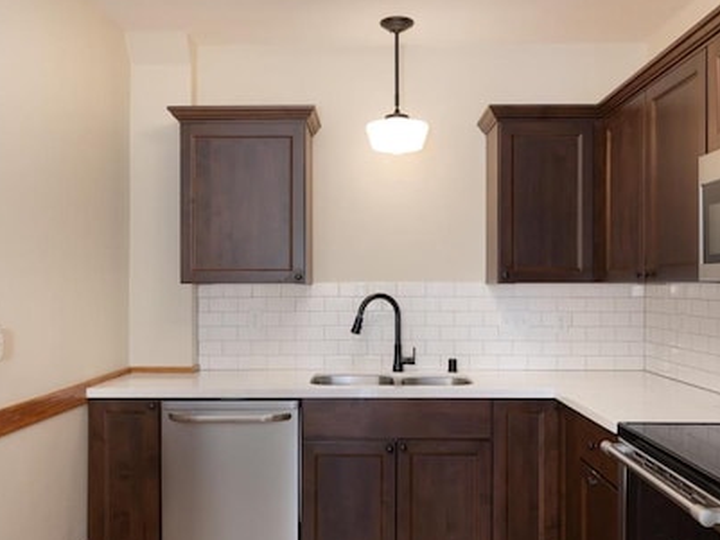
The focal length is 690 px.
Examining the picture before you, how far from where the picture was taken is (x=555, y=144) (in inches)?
129

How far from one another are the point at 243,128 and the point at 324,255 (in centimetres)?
78

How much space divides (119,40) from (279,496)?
89.9 inches

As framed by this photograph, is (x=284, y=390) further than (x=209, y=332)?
No

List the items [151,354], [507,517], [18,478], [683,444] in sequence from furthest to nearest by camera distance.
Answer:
[151,354]
[507,517]
[18,478]
[683,444]

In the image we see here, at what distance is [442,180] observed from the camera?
3.67m

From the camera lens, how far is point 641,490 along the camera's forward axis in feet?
6.66

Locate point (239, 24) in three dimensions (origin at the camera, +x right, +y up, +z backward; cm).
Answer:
(-58, 118, -334)

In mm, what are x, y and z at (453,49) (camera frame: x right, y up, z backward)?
(493, 1162, -3667)

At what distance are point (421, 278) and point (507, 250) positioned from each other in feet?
1.75

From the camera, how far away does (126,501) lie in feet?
9.77

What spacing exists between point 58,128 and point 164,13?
2.79 feet

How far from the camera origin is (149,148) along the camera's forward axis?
3536 mm

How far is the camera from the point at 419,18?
129 inches

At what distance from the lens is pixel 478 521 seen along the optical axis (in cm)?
295

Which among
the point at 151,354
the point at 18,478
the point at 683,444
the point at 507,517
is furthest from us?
the point at 151,354

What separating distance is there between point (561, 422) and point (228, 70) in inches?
94.7

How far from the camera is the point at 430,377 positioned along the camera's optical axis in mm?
3459

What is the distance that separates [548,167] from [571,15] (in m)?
0.71

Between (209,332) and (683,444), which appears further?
(209,332)

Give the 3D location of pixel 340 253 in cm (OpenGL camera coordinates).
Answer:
(-10, 8, -365)

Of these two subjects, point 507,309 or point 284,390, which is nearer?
point 284,390

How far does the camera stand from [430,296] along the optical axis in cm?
363
